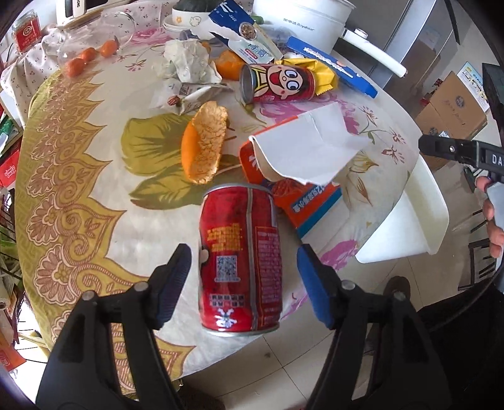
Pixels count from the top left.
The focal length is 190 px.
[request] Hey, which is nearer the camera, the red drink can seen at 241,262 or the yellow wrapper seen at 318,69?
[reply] the red drink can
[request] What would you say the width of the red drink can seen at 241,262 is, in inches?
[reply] The red drink can seen at 241,262: about 1.7 in.
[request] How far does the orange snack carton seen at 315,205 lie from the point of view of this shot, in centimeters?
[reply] Maybe 15.4 cm.
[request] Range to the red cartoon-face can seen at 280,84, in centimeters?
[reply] It's about 18.8 cm away.
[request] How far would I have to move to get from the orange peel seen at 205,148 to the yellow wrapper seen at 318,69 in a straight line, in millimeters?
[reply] Around 192 mm, point to point.
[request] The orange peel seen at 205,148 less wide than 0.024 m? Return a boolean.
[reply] False
